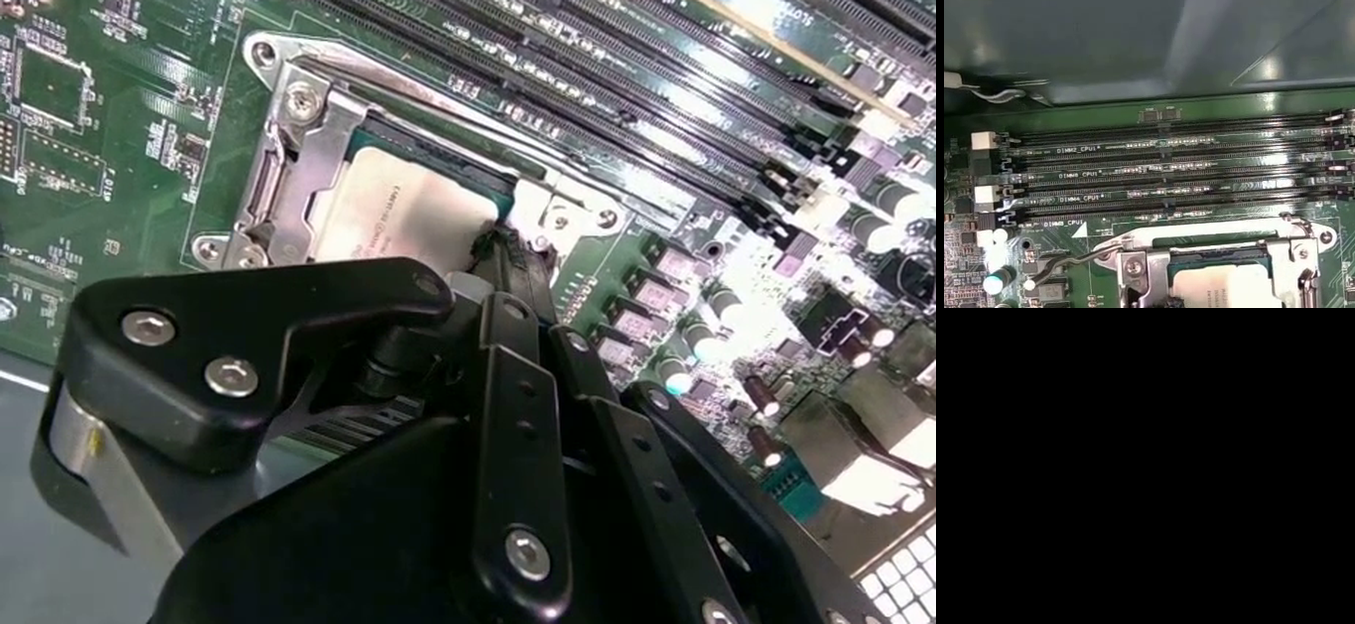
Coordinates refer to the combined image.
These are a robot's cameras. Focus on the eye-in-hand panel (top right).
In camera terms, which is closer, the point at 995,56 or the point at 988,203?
the point at 995,56

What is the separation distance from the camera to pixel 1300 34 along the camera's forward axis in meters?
0.104

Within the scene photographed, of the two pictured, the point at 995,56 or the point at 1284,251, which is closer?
the point at 995,56

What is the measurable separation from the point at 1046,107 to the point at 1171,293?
0.094 metres

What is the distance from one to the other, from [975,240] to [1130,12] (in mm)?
124

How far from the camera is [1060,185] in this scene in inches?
6.45

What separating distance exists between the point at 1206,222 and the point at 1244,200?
0.018m

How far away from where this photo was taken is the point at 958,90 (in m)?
0.132

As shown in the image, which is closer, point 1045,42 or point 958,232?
point 1045,42

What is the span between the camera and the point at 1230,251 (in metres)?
0.164

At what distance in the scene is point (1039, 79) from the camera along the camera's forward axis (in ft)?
0.460

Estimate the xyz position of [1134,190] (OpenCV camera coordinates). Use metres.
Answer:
(-0.006, 0.015, 0.166)

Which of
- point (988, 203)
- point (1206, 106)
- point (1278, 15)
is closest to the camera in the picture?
point (1278, 15)

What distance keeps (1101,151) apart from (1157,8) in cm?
8.9

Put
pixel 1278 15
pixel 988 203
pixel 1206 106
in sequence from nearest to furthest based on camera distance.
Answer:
pixel 1278 15, pixel 988 203, pixel 1206 106

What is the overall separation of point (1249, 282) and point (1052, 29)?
4.84 inches

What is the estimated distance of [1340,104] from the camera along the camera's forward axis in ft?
0.558

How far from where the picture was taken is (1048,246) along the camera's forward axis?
164 mm

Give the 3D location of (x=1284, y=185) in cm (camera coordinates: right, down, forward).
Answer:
(5.7, 1.3, 16.8)

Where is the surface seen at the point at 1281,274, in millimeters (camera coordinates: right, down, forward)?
(55, 50, 161)

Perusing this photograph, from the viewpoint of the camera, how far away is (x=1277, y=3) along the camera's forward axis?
0.274 ft

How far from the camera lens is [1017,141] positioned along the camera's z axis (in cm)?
16.1

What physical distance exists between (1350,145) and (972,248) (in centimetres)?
16.2
